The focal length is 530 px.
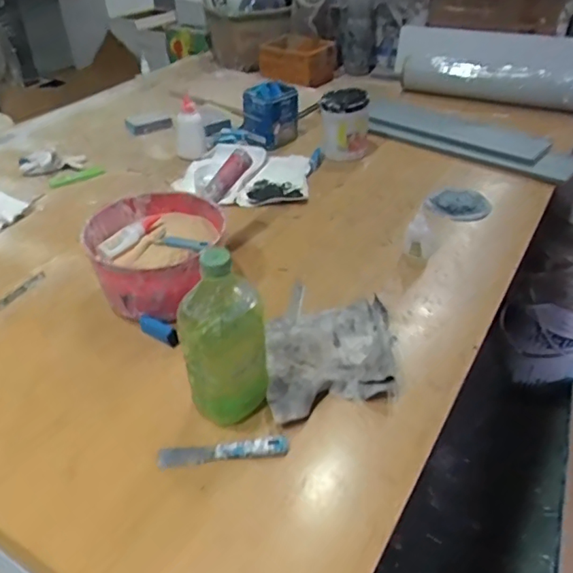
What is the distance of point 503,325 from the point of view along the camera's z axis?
1535 millimetres

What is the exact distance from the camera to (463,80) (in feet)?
4.58

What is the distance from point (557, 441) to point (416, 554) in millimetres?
587

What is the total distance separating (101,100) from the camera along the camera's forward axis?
140.8 cm

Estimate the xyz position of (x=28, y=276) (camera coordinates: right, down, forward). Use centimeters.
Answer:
(-40.1, -1.5, 82.1)

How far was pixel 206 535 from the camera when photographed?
1.707ft

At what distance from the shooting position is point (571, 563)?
114.3cm

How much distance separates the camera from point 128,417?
2.075ft

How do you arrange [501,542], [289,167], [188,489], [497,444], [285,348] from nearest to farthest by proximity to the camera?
[188,489]
[285,348]
[289,167]
[501,542]
[497,444]

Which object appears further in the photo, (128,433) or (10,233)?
(10,233)

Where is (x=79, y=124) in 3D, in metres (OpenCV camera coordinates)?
(-0.510, -0.399, 1.307)

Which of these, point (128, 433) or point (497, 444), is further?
point (497, 444)

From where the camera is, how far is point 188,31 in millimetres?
2055

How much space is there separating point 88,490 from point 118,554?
0.09m

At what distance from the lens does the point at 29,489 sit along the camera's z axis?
558 millimetres

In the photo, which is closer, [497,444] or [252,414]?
[252,414]

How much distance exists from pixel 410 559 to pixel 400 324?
776mm

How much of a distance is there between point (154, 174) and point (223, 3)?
0.80 m

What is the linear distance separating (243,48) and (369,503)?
1338mm

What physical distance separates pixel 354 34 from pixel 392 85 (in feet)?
0.77

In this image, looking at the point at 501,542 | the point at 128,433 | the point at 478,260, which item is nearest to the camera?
the point at 128,433

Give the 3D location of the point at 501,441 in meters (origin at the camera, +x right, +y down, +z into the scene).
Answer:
(0.614, 0.443, 1.507)

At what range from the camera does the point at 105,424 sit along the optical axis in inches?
24.56
